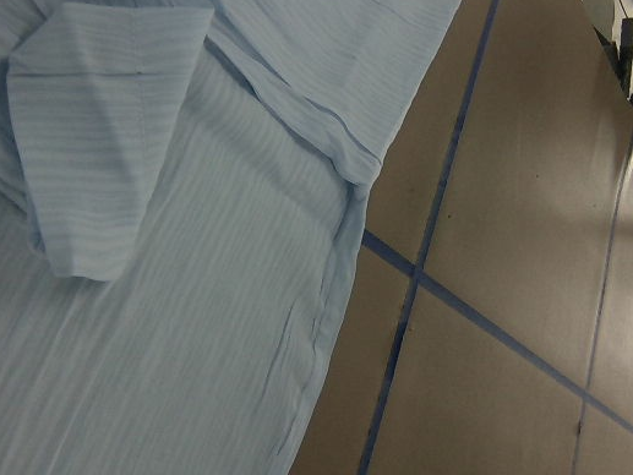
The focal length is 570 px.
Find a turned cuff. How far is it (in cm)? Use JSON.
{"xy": [101, 132], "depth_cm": 23.7}
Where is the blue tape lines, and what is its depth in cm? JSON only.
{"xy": [419, 268], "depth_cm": 41.7}
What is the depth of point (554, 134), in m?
0.60
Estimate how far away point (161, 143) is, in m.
0.26
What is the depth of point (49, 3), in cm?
22.2
